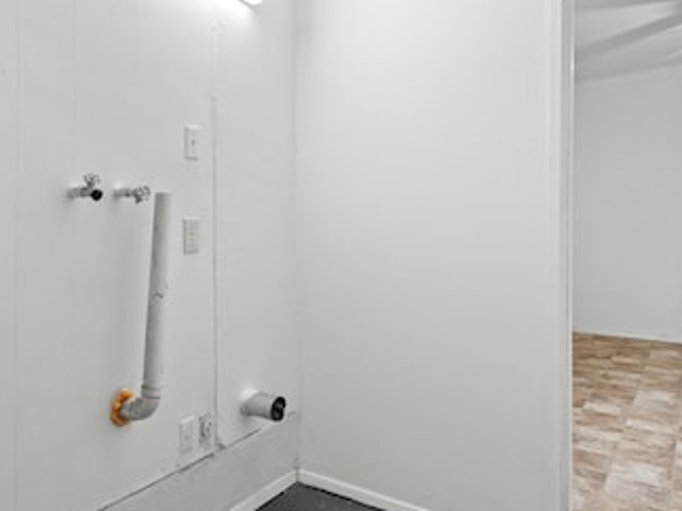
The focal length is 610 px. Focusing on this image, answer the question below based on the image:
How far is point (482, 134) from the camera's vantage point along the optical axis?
2267 millimetres

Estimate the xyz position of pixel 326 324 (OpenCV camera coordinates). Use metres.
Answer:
(-0.08, 0.29, 2.65)

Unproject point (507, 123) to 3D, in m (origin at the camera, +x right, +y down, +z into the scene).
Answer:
(0.55, -0.46, 2.22)

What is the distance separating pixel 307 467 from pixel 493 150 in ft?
5.02

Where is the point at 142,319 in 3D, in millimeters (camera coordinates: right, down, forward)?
(-642, 206, 1896)

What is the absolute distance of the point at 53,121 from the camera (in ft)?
5.13

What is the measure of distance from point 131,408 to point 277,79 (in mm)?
1453

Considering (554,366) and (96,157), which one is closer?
(96,157)

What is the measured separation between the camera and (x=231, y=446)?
2.34 m

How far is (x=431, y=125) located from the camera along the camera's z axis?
92.8 inches

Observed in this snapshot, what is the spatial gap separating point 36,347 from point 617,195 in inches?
224

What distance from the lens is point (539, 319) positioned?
221cm

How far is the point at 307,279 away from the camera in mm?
2686

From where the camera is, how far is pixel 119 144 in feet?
5.84

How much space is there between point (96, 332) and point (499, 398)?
55.1 inches

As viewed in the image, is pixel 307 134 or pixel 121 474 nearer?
pixel 121 474

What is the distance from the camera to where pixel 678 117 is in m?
5.76

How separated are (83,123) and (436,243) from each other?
4.42ft

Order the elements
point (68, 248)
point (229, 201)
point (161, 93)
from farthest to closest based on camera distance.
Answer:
point (229, 201), point (161, 93), point (68, 248)

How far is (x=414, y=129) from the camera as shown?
7.85ft

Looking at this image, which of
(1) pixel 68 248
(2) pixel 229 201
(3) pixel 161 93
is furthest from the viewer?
(2) pixel 229 201

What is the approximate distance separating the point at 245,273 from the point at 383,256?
0.55 m

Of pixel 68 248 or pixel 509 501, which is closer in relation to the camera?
pixel 68 248
